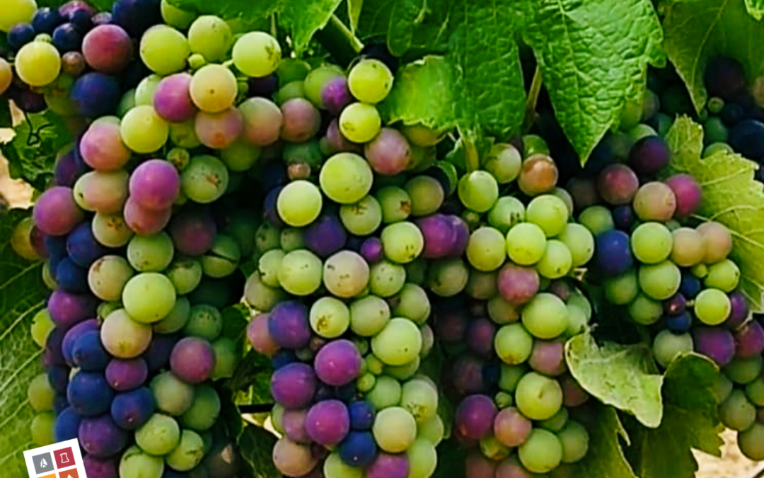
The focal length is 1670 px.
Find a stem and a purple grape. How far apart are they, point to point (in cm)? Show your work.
Stem: pixel (532, 100), depth ≈ 49.2 cm
Purple grape: pixel (56, 211), depth ≈ 43.6 cm
Offset across the image ≈ 13.4 cm
Depth offset = 49.2 - 43.6 = 5.6 cm
Straight-line distance = sqrt(offset across the image^2 + depth offset^2) = sqrt(13.4^2 + 5.6^2) = 14.5 cm
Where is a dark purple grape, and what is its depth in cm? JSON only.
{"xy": [102, 436], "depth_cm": 43.0}
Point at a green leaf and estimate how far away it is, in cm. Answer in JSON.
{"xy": [618, 376], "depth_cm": 46.7}
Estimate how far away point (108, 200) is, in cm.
42.7
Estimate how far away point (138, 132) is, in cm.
42.1
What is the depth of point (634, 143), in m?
0.486
